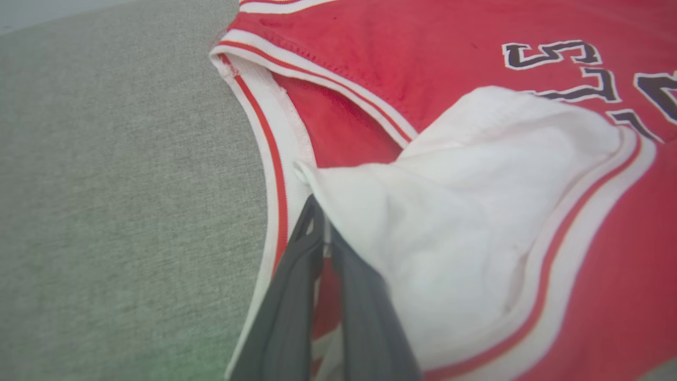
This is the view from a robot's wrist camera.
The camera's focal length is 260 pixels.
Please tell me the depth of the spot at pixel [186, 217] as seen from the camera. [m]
0.106 m.
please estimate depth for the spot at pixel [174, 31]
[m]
The camera is 0.184 m from the spot at pixel [174, 31].
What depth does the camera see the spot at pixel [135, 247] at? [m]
Around 0.100 m.
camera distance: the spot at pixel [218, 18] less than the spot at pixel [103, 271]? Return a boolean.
False
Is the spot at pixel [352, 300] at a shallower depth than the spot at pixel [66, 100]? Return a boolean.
True
